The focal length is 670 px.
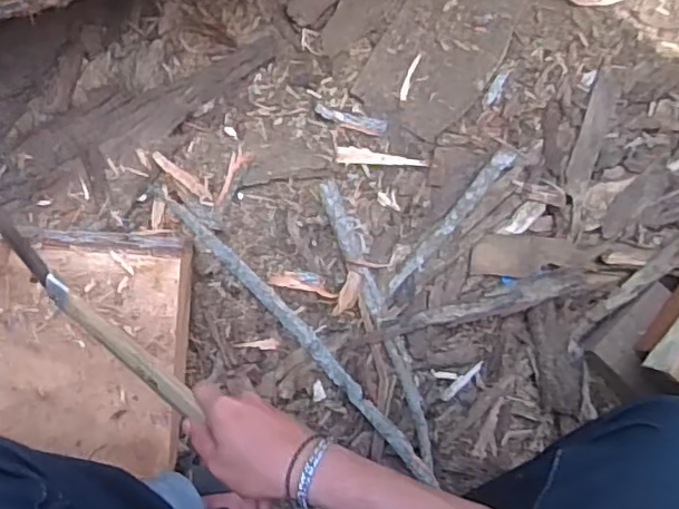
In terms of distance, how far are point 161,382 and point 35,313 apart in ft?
0.781

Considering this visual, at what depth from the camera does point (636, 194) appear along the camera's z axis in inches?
37.20

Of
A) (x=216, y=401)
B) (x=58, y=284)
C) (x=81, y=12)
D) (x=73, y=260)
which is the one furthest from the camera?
(x=81, y=12)

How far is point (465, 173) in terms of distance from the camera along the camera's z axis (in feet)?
3.115

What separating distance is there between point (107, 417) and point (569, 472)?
47.8 centimetres

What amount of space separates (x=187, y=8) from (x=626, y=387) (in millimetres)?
761

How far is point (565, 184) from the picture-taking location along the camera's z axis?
94.8 cm

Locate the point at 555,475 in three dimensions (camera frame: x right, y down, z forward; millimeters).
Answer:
(152, 158, 483)

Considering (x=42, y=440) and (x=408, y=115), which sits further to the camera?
(x=408, y=115)

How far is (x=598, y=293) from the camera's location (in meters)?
0.938

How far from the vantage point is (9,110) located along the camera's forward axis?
88.2cm

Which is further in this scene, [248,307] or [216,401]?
[248,307]

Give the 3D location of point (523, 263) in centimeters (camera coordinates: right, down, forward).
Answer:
(23.9, 1.5, 92.6)

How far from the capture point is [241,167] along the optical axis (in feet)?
2.965

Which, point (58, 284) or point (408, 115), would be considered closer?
point (58, 284)

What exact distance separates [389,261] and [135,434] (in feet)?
1.359

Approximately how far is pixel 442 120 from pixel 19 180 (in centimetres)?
57.6

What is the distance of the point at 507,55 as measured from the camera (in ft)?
3.100

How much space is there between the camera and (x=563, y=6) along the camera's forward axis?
37.90 inches

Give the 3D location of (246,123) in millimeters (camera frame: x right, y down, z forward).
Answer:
(-127, -175, 921)

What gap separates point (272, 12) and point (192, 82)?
0.147 m

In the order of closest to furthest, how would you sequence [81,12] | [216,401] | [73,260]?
[216,401]
[73,260]
[81,12]

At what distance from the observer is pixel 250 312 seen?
3.005 feet
